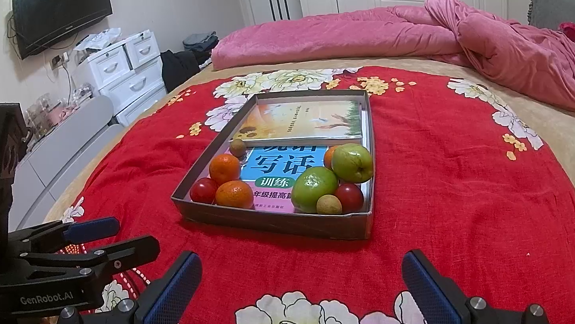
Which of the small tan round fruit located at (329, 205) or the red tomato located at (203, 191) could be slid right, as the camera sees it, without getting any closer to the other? the small tan round fruit
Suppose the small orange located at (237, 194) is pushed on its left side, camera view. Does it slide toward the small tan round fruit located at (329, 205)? yes
